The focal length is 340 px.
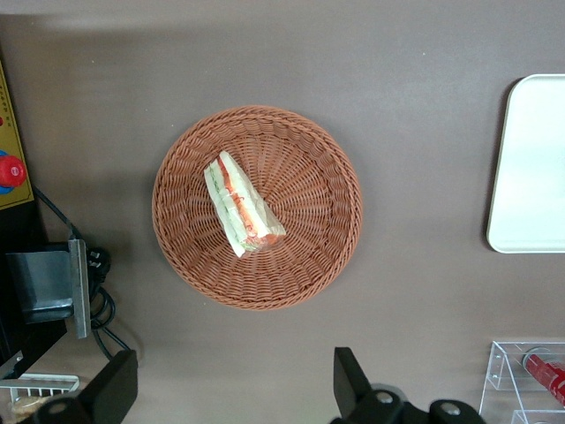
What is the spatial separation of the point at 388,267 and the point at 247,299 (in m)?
0.23

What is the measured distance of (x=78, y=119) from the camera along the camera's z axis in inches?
19.56

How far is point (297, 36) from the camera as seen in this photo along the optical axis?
0.47 m

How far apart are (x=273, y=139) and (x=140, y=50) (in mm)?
220

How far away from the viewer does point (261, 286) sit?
531 mm

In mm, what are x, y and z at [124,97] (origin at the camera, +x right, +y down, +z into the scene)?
(-231, -171, 489)

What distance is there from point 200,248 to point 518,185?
1.631ft

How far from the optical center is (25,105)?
1.614ft

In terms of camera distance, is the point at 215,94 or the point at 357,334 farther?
the point at 357,334

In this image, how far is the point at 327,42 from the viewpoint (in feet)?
1.54

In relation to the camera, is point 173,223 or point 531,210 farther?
point 531,210

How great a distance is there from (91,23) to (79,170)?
20.5 cm

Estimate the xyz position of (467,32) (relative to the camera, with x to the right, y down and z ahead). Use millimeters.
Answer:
(251, -253, 467)

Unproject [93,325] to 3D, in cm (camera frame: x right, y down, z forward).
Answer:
(-31.8, 18.1, 56.4)

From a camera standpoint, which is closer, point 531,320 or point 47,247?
point 47,247

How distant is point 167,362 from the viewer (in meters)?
0.60

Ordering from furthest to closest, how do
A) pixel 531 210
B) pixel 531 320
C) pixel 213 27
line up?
pixel 531 320, pixel 531 210, pixel 213 27

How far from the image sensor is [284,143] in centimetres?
49.2

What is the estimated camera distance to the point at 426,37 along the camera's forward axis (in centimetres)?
46.9

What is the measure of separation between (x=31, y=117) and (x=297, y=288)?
46.5 cm

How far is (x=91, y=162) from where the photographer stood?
513 mm

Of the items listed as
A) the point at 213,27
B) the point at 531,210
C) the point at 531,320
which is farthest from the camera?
the point at 531,320

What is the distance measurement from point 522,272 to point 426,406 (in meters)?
0.30
